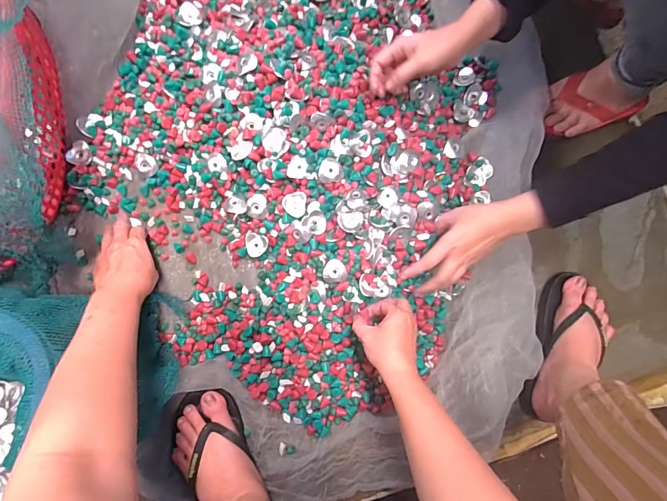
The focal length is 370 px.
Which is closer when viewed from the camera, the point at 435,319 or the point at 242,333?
the point at 242,333

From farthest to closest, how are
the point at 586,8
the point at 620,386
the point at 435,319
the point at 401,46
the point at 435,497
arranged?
1. the point at 586,8
2. the point at 435,319
3. the point at 401,46
4. the point at 620,386
5. the point at 435,497

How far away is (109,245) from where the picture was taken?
46.9cm

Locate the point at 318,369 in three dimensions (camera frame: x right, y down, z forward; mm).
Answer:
(-22, 171, 519)

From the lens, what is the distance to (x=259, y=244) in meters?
0.55

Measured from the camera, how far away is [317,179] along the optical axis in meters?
0.54

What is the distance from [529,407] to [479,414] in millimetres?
143

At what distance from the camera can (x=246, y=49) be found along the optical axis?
551 mm

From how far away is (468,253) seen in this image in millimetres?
506

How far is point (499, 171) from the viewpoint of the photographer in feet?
2.07

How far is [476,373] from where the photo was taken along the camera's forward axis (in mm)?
492

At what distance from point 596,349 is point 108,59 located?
827 mm

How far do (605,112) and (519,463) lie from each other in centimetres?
64.0

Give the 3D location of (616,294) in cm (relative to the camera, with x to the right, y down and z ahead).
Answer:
(46.1, 7.5, 63.0)

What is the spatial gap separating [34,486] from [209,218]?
0.40 meters

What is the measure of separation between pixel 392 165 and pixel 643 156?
0.944ft

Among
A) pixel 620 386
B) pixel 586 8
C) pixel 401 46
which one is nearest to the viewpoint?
pixel 620 386

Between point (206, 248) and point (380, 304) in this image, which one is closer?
point (380, 304)

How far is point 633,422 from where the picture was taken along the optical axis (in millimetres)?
381

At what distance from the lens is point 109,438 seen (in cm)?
27.8

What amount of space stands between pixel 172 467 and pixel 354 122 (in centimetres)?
54.2

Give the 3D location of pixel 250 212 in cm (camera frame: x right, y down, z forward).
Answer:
(-12.5, -5.4, 55.3)

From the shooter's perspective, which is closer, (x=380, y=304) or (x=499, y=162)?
(x=380, y=304)
